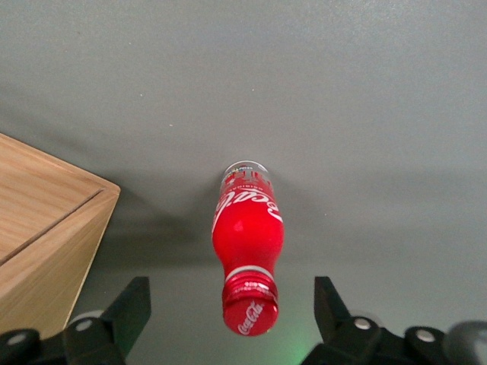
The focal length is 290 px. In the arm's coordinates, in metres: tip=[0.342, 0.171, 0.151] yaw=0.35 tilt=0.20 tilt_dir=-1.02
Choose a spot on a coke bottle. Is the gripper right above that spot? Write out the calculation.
Coke bottle: pixel (247, 248)
Going straight down, the gripper lands at: (228, 283)
Error right in the image ≈ 0.011 m
Error up in the image ≈ 0.008 m
Image right, in the arm's axes = (cos(yaw), sin(yaw)) = (cos(0.35), sin(0.35)) = (0.939, 0.343)
Image up, in the arm's axes = (-sin(yaw), cos(yaw)) = (-0.343, 0.939)
Move = error right × image right + error up × image up = 0.011 × (0.939, 0.343) + 0.008 × (-0.343, 0.939) = (0.008, 0.011) m
Target = tip + move = (0.342, 0.171) + (0.008, 0.011) = (0.350, 0.182) m
Distance to move = √(0.008² + 0.011²) = 0.014 m
Lined up (within 0.02 m)? 0.014 < 0.02, so yes
